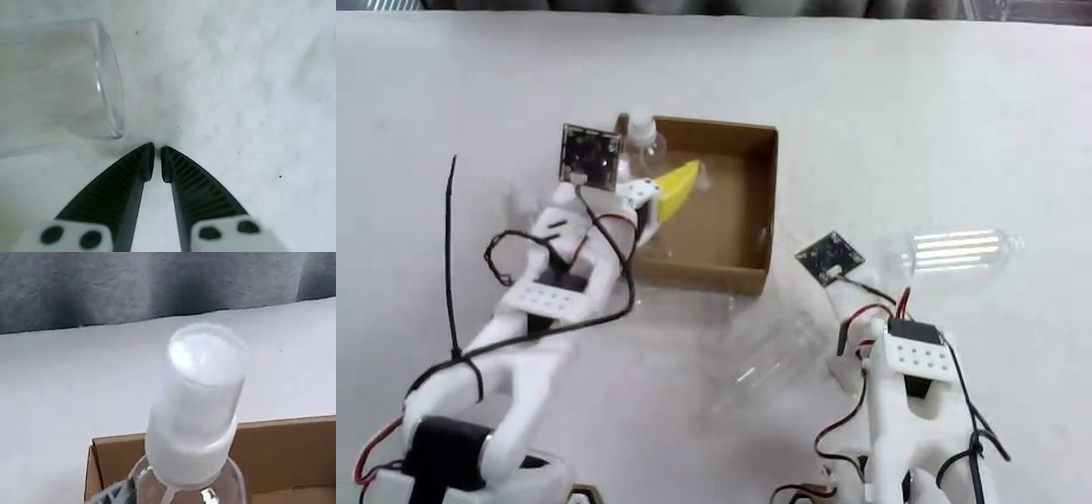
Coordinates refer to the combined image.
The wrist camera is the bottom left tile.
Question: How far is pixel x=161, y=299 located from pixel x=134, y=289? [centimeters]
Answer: 2.8cm

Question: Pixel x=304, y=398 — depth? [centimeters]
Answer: 31.0cm

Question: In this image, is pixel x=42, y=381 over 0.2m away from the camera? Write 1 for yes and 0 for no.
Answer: 1

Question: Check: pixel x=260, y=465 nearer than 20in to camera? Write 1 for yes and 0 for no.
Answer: 1

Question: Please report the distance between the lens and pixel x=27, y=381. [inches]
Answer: 13.5in

